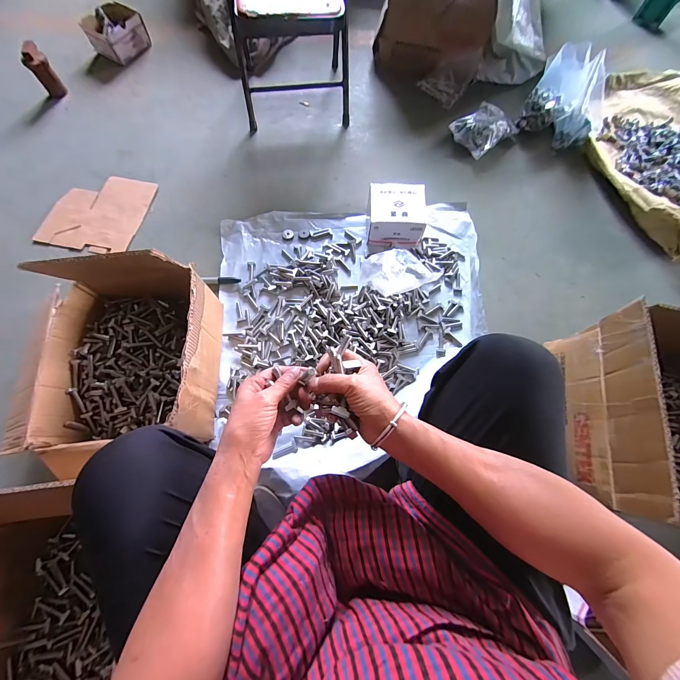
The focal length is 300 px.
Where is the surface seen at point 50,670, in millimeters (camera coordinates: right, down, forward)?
(-469, 534, 488)

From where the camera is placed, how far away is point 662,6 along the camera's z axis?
1.128 m

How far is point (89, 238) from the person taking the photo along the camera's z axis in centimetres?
84.2

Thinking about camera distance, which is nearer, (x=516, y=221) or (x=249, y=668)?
(x=249, y=668)

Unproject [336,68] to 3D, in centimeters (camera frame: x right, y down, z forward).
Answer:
(-1.3, -98.4, 109.2)

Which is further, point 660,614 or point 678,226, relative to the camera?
point 678,226

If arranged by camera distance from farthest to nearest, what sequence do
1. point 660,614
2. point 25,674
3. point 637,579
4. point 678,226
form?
point 678,226 → point 25,674 → point 637,579 → point 660,614

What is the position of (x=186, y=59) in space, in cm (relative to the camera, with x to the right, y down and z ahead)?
(-57.1, -104.1, 112.1)

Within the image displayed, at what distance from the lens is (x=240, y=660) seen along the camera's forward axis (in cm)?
25.4

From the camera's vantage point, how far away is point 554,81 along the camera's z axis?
0.922m

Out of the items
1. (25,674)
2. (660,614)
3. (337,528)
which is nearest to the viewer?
(660,614)

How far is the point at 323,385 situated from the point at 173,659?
0.241 metres

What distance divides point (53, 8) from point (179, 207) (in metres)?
1.158

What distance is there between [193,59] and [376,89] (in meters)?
0.690

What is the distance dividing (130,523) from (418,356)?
61.3 cm

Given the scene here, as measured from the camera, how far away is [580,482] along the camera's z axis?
1.772 feet

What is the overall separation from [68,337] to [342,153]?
885 mm

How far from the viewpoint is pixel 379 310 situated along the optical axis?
2.419 feet

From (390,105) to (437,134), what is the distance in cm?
21.6

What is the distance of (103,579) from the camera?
0.262m

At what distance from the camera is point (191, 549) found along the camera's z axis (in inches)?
10.15

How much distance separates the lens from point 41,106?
3.416 feet

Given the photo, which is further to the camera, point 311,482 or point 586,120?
point 586,120
